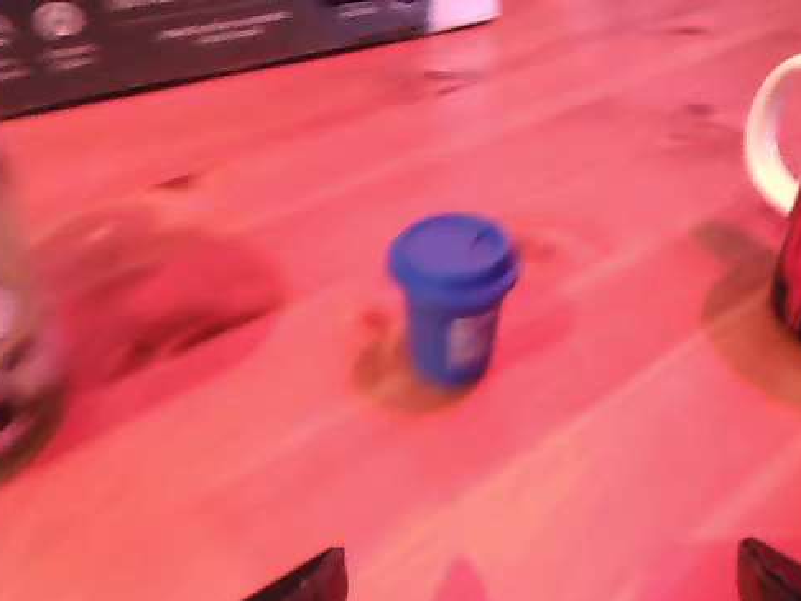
In reality, the capsule is 0.029 m wide.
In the real world, the longest dimension of the capsule is about 0.048 m.
From the lens, the capsule is about 0.187 m away.
